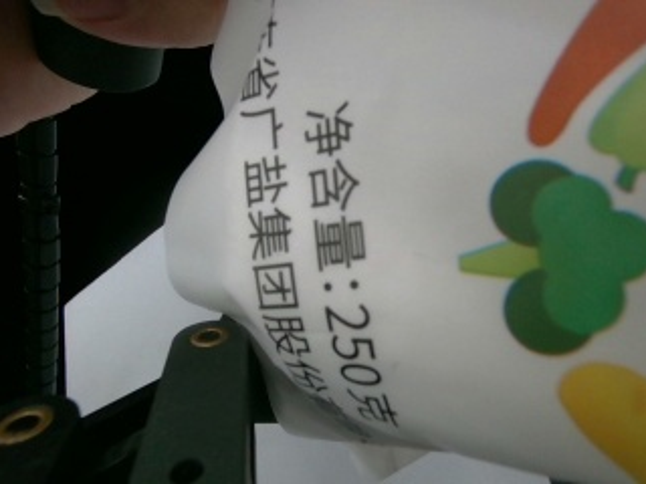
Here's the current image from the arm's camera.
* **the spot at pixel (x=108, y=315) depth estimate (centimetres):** 37.5
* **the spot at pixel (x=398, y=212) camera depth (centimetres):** 6.1
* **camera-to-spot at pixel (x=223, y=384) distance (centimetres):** 7.2
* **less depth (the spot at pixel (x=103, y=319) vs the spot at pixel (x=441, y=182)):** spot at pixel (x=441, y=182)
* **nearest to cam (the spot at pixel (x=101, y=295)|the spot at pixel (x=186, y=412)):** spot at pixel (x=186, y=412)
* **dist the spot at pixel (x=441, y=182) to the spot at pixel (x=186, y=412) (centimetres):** 4.9
